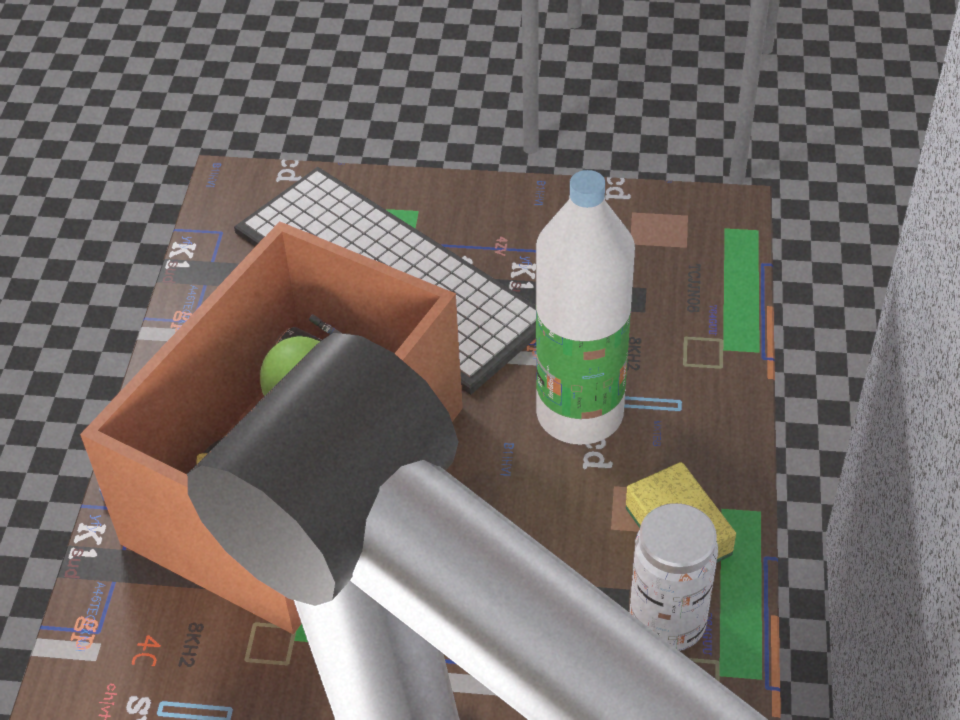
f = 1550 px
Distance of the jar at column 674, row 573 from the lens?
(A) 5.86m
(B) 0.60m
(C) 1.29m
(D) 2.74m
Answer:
C
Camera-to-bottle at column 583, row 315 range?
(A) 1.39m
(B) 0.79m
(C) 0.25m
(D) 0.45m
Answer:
A
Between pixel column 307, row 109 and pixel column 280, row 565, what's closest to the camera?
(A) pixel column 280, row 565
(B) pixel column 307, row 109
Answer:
A
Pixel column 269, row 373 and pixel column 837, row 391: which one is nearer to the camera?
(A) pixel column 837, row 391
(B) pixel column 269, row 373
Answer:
B
